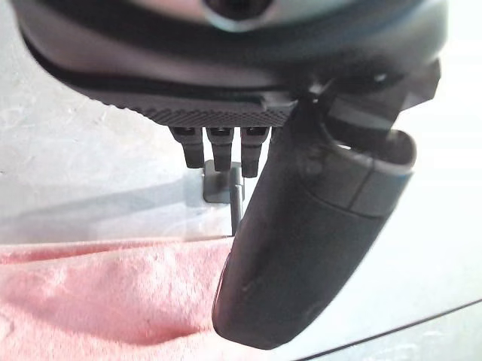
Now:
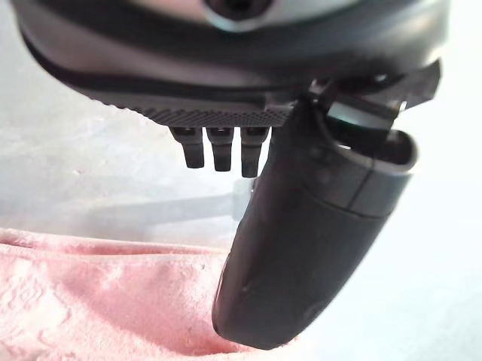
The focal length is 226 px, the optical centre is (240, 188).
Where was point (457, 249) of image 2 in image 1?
out of view
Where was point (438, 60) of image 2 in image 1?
on the gripper
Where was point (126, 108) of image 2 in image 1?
on the gripper
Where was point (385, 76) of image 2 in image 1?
on the gripper
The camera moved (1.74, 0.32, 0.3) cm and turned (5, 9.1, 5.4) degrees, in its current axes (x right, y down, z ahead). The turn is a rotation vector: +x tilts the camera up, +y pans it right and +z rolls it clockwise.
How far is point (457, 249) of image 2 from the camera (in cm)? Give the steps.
Match in image 1: out of view, so can't triangulate
Depth by eye: about 18.7 cm
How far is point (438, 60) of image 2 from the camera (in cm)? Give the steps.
Match in image 1: it moves with the camera, so can't triangulate
Depth by eye: about 6.1 cm
